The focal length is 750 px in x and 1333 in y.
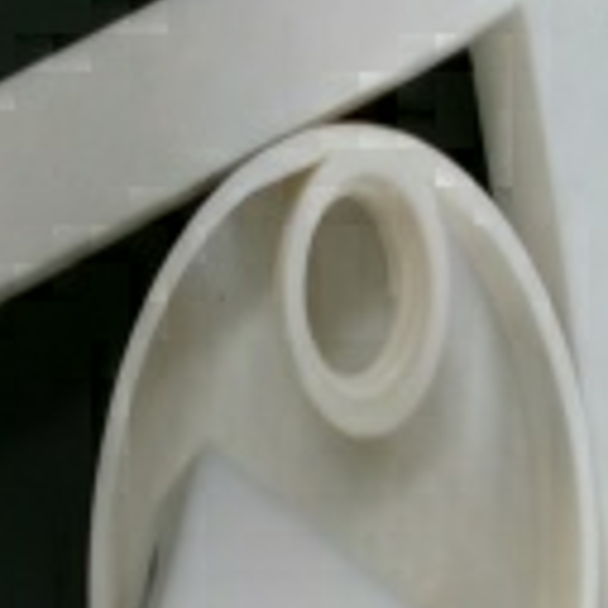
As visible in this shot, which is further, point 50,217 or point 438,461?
point 438,461

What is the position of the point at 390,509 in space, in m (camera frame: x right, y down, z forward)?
(0.019, 0.026, 0.172)

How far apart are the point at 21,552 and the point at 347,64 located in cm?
9.5

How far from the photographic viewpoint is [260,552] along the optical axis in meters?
0.080

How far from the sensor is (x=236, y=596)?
0.080 metres

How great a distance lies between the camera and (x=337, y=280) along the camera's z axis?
17.1 centimetres

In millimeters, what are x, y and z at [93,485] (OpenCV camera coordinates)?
(-48, 23, 169)

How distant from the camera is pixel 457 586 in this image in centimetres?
17.3

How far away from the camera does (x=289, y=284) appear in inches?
5.72

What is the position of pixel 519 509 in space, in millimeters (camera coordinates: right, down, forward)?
(48, 26, 173)

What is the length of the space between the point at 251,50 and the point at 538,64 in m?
0.056

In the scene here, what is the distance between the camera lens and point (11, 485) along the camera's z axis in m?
0.167

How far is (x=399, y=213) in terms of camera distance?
15.7cm

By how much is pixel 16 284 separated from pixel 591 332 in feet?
0.369

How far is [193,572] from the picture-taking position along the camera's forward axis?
79 millimetres

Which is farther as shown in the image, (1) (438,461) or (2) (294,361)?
(1) (438,461)

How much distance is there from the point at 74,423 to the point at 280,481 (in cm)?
4.7

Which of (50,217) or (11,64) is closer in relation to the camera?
(50,217)

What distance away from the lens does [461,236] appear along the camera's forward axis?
0.536 feet

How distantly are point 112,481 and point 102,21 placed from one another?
62 millimetres

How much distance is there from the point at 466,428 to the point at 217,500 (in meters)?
0.104
